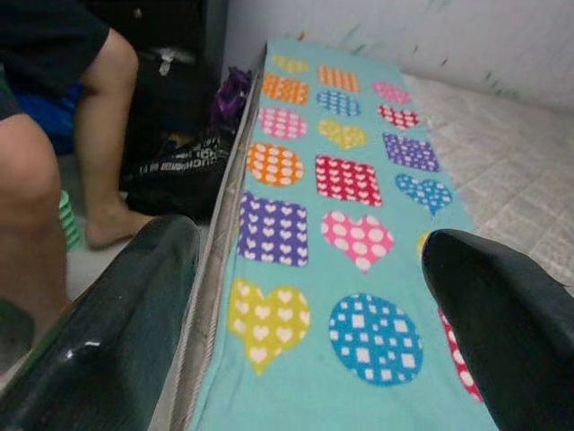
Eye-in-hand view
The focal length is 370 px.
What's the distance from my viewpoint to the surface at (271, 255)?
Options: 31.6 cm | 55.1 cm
55.1 cm

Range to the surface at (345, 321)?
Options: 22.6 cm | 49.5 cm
49.5 cm

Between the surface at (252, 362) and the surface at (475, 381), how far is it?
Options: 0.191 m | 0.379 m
0.379 m

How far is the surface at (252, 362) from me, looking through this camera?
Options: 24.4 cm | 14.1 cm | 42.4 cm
42.4 cm

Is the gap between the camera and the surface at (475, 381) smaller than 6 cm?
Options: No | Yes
No

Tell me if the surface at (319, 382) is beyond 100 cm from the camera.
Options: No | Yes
No

